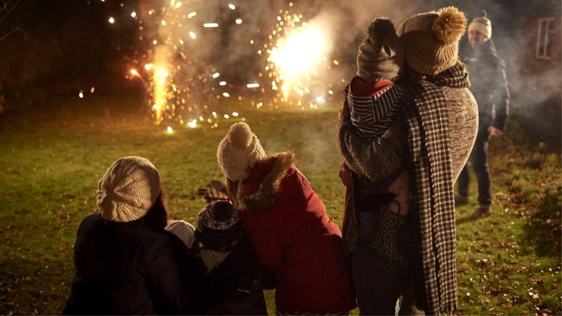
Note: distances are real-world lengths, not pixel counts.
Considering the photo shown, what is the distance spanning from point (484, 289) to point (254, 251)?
4045mm

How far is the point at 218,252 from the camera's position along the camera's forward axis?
334 centimetres

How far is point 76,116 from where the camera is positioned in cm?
1855

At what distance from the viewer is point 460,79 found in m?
2.98

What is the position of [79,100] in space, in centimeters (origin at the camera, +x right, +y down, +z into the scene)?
(-857, -245, 2053)

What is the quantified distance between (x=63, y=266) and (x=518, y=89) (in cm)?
1703

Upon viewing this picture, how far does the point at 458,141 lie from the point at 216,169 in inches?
378

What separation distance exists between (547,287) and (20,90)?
1945 cm

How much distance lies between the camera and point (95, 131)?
16516mm

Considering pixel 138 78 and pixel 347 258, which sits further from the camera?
pixel 138 78

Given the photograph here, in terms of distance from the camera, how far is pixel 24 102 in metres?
19.0

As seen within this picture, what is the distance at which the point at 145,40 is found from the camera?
22562mm

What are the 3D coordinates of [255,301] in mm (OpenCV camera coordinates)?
(-185, 1038, 3498)

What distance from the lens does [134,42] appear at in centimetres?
2242

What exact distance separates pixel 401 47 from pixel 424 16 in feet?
0.78

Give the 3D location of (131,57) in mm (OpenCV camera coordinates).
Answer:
(-6945, -4652, 22422)

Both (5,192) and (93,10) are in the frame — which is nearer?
(5,192)

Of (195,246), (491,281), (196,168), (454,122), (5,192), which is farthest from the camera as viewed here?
(196,168)

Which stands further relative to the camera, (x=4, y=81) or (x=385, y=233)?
(x=4, y=81)

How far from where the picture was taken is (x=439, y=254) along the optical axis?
9.41ft

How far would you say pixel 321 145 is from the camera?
14656 mm

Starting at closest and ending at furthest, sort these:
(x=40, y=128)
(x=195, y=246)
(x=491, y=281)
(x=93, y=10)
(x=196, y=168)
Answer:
(x=195, y=246)
(x=491, y=281)
(x=196, y=168)
(x=40, y=128)
(x=93, y=10)

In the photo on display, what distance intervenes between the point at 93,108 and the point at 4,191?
397 inches
